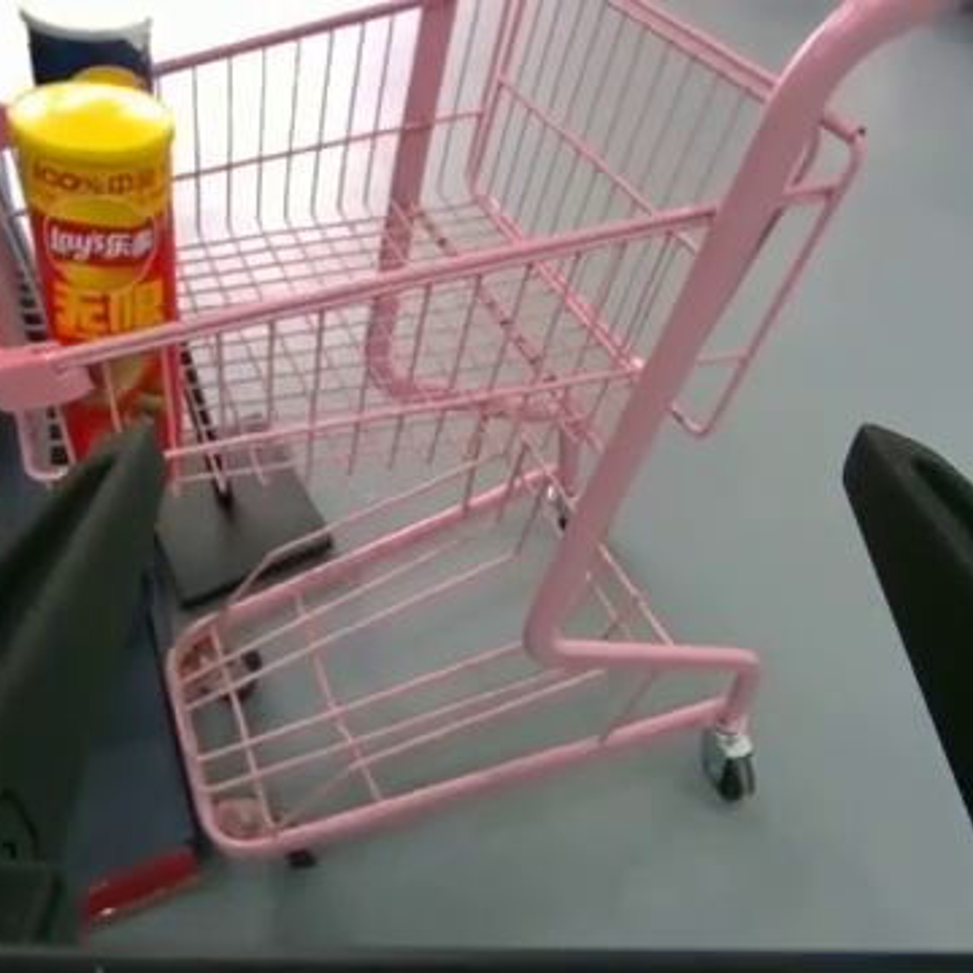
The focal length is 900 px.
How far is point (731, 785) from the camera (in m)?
1.037
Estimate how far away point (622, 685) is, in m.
1.112
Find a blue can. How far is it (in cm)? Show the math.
Location: (77, 58)
Edge pixels: (31, 45), (147, 45)
Apparent size = 147 - 31 = 116 px
True size ≈ 6.0 cm
Depth = focal length × true size / apparent size = 900 × 6.0 / 116 = 46.6 cm
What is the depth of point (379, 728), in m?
1.070
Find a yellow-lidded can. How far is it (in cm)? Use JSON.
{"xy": [95, 131], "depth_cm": 37.8}
